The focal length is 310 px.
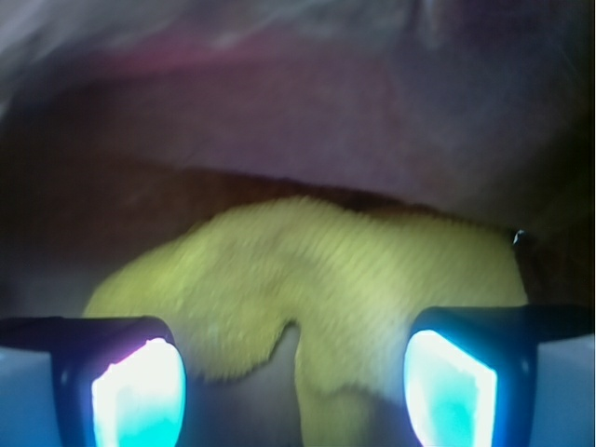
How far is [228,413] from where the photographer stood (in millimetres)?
97

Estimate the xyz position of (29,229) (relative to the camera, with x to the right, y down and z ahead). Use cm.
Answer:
(-9.4, 0.1, 10.7)

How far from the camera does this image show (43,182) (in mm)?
107

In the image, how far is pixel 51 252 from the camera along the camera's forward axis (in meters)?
0.108

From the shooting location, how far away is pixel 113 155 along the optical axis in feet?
0.351

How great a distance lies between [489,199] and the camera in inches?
3.44

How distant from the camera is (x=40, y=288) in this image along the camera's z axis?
10.8cm

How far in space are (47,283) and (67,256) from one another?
1.3 centimetres

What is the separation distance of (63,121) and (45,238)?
0.143 ft

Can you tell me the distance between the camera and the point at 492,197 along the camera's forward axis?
8.7 cm

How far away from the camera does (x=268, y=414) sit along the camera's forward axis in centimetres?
9.8

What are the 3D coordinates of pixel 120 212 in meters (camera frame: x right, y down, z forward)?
(-0.058, -0.005, 0.108)

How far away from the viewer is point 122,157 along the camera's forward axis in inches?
4.21

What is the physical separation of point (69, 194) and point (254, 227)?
73mm

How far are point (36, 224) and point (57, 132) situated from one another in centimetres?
3.5

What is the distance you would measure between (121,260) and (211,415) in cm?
6.2

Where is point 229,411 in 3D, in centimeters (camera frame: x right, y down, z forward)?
(-1.7, 6.0, 9.7)
